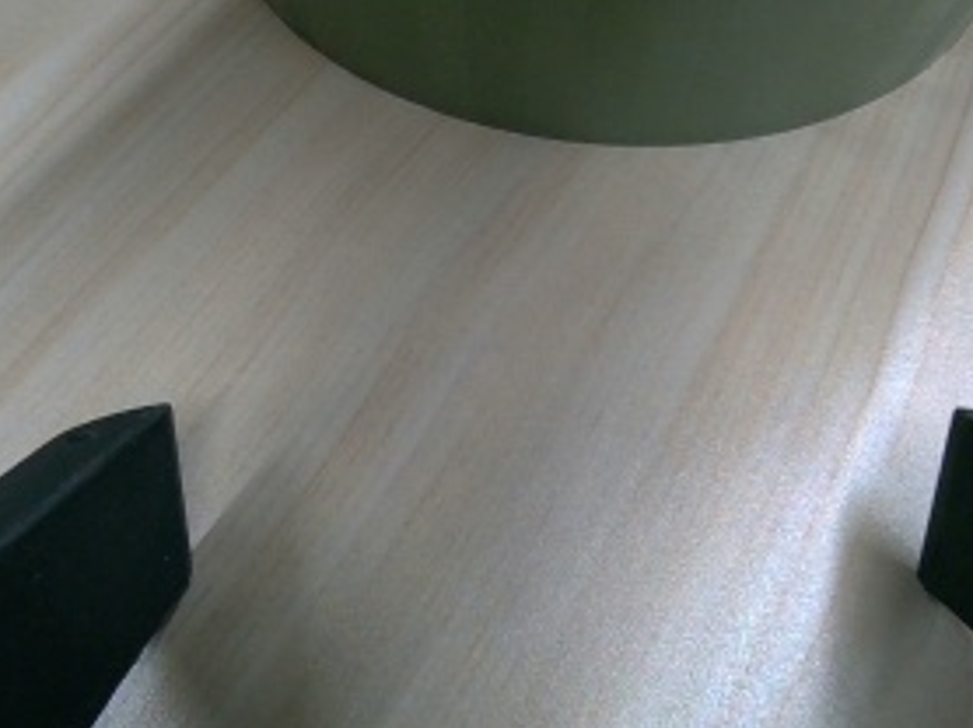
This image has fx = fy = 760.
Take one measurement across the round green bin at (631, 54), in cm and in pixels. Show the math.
True size ≈ 10.6 cm
Edges: (327, 52), (939, 52)
Size in the image = 939 - 327 = 612 px
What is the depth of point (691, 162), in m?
0.127
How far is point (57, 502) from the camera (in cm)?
6.5
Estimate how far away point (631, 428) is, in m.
0.106
